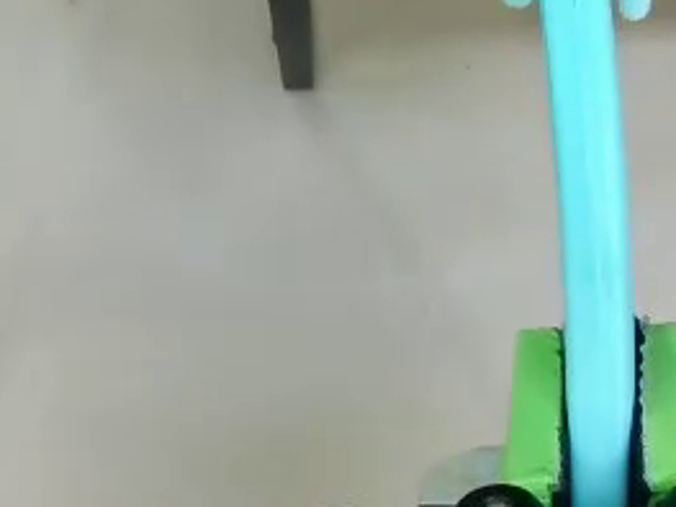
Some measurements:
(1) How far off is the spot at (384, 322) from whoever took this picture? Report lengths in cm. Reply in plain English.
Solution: Looking through the camera, the spot at (384, 322) is about 34.1 cm away.
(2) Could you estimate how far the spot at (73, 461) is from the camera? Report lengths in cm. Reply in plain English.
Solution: The camera is separated from the spot at (73, 461) by 31.0 cm.
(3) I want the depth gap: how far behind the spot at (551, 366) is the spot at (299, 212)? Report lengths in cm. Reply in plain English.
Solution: Depth-wise, the spot at (299, 212) exceeds the spot at (551, 366) by 19.5 cm.
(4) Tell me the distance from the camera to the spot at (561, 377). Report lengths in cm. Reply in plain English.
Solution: The camera sees the spot at (561, 377) at a depth of 14.0 cm.
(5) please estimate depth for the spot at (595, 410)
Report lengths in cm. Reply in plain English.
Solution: Seen from the camera, the spot at (595, 410) lies at a depth of 13.1 cm.
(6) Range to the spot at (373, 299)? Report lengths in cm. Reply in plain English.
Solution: In this image, the depth of the spot at (373, 299) is roughly 34.2 cm.
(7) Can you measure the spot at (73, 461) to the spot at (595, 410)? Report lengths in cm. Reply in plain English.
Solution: distance from the spot at (73, 461) to the spot at (595, 410) is roughly 22.7 cm
